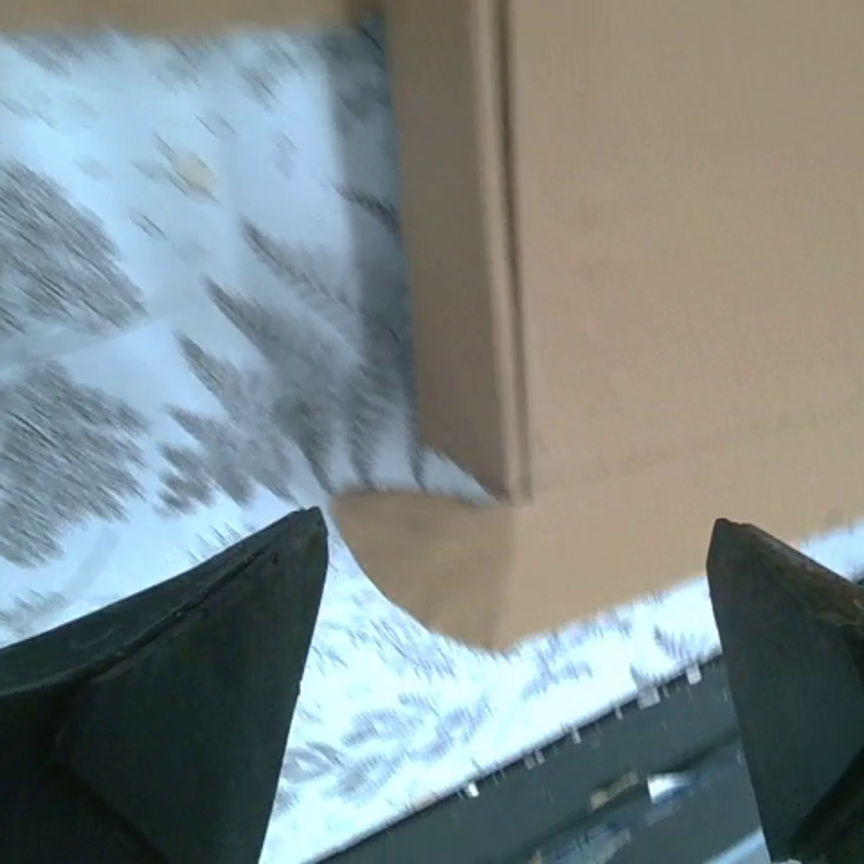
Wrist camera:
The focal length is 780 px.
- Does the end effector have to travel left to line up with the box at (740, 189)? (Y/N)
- N
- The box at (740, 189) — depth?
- Relative to the camera, the box at (740, 189) sits at a depth of 210 mm.
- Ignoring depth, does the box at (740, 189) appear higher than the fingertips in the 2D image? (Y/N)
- Y.
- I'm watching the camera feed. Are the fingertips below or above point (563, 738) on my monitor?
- In the photo, the fingertips are above point (563, 738).
